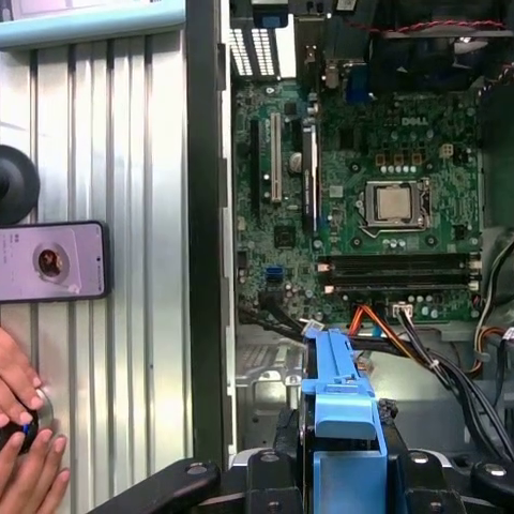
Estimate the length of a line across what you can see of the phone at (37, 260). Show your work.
Physical size ≈ 7.6 cm
Edge pixels: (36, 225), (39, 300)
Size in the image = √((39 - 36)² + (300 - 225)²) = 75 px
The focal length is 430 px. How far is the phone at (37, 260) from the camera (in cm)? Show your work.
Depth = focal length × physical size / size in the image = 430 × 7.6 / 75 = 43.6 cm
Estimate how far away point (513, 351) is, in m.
0.356
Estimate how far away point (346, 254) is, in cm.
42.3
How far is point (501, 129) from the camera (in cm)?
39.3
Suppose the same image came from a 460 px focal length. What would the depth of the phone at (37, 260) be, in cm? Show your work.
Depth = focal length × physical size / size in the image = 460 × 7.6 / 75 = 46.6 cm
